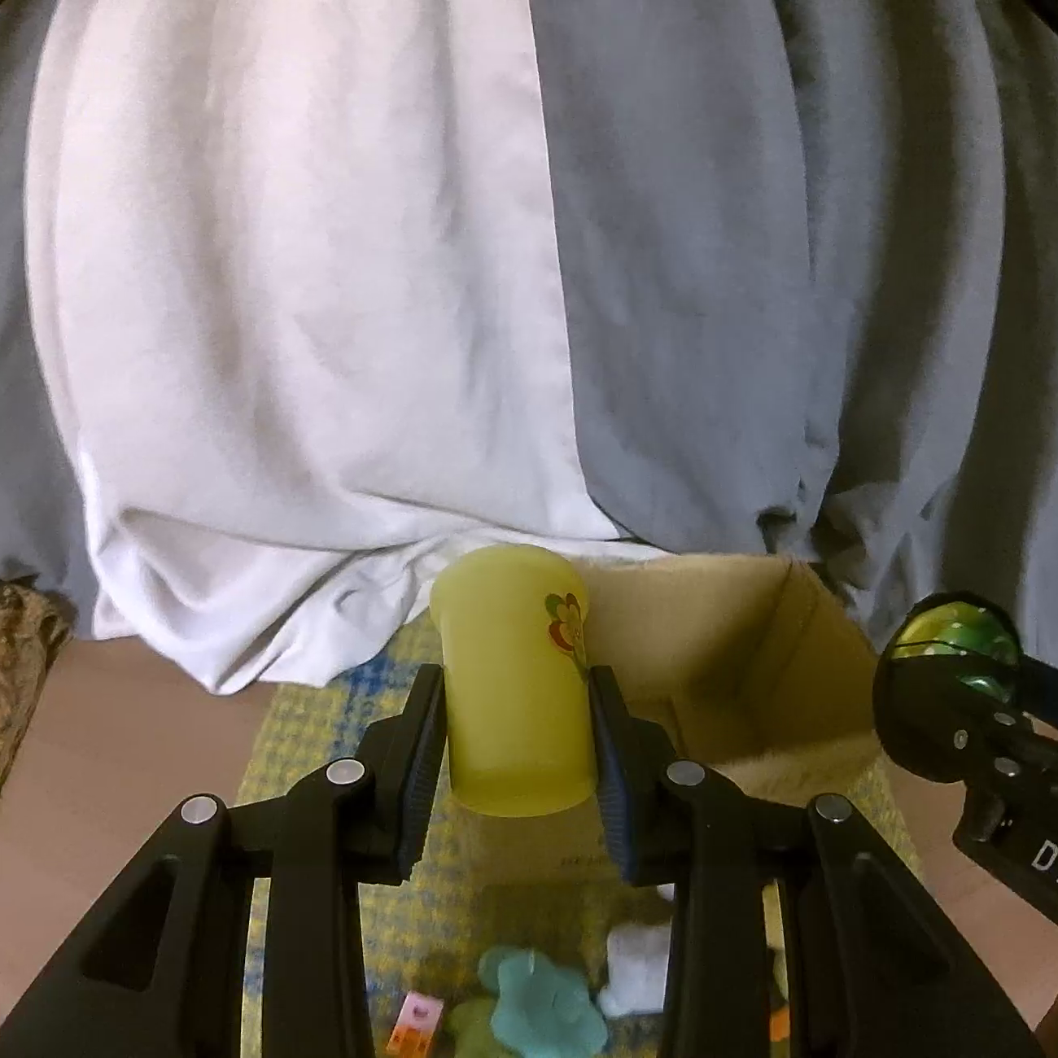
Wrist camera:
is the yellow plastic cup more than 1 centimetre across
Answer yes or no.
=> yes
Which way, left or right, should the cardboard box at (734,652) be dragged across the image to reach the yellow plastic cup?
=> left
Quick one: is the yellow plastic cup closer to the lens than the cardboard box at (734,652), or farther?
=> closer
